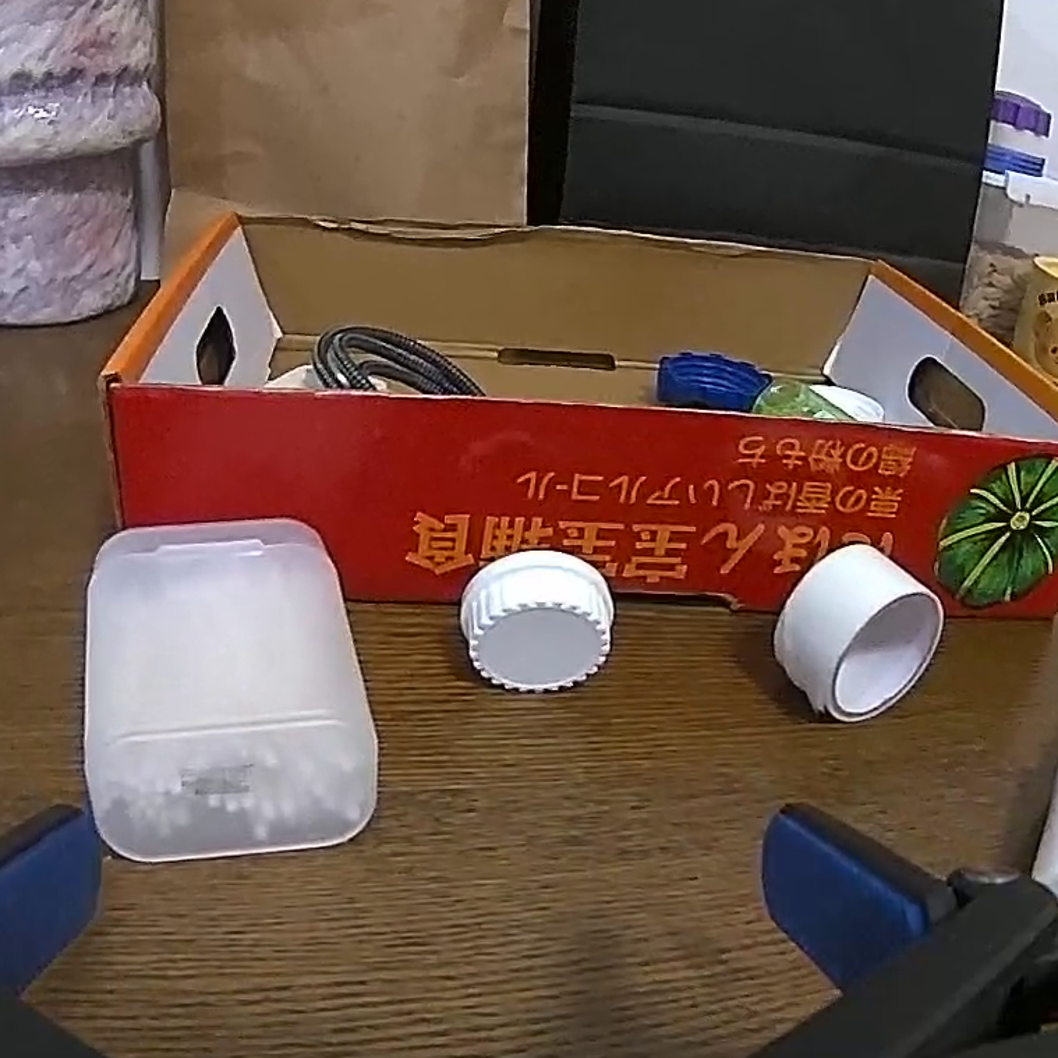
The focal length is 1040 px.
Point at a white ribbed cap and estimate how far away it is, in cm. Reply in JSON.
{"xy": [534, 618], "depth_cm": 26.5}
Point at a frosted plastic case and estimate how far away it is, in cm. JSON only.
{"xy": [225, 694], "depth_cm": 21.9}
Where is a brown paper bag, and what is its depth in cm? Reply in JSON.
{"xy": [350, 32], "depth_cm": 50.9}
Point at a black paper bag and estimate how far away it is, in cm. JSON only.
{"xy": [775, 46], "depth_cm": 48.5}
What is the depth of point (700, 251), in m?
0.482
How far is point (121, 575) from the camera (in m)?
0.248
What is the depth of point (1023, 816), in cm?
24.5
